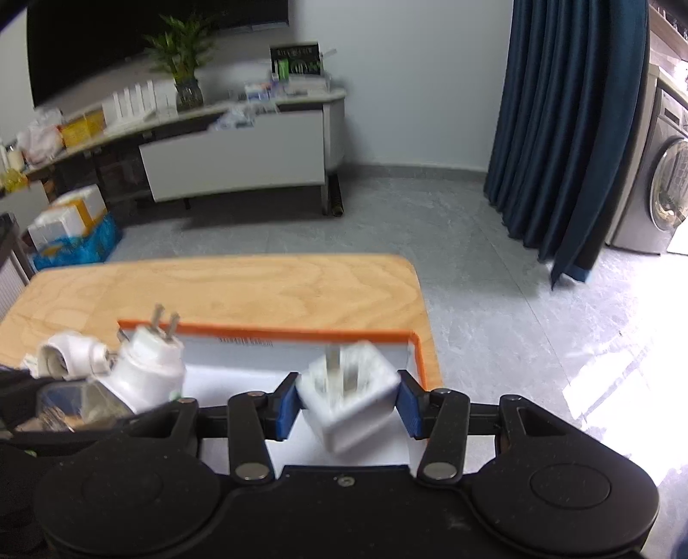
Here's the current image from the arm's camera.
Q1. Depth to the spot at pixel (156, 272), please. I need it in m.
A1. About 0.334m.

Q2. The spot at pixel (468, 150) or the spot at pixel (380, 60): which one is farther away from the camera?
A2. The spot at pixel (468, 150).

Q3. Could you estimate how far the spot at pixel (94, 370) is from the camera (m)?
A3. About 0.203m.

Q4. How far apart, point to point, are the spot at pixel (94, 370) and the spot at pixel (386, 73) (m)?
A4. About 1.406m.

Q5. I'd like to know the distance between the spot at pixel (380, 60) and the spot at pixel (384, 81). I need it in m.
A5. About 0.099m.

